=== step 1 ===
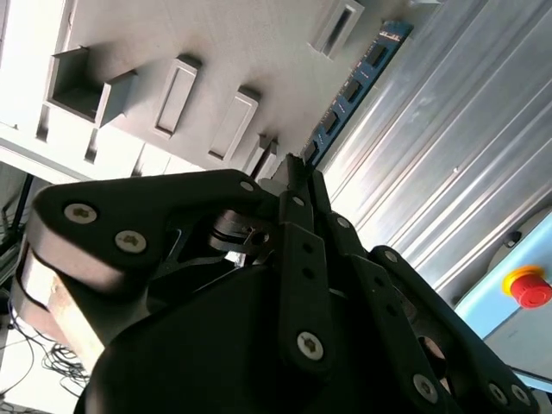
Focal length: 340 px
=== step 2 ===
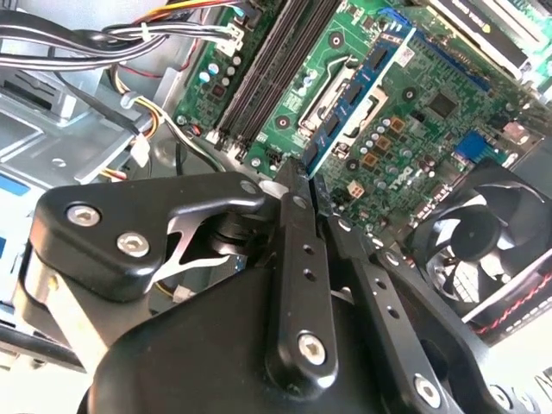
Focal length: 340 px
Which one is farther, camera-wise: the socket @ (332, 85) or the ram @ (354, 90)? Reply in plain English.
The socket sits farther back.
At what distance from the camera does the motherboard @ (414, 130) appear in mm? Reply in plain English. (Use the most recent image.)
The motherboard @ (414, 130) sits about 293 millimetres away.
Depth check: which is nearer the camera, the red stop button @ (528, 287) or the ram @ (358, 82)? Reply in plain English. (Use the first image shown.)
The ram, by the look of it.
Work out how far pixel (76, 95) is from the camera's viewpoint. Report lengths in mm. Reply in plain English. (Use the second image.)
213 millimetres or so.
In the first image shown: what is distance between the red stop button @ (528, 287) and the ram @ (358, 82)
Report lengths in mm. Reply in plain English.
Estimated: 249 millimetres.
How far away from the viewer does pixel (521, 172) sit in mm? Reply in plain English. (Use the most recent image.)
Maybe 255 millimetres.
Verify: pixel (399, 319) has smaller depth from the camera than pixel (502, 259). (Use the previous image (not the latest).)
Yes
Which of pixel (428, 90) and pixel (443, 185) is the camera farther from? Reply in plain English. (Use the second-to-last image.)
pixel (443, 185)
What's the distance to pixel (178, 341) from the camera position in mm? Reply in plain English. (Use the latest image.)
About 63 millimetres from the camera.
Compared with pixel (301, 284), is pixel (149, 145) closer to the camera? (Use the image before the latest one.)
No
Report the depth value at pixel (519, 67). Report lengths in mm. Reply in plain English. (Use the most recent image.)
Somewhere near 202 millimetres.
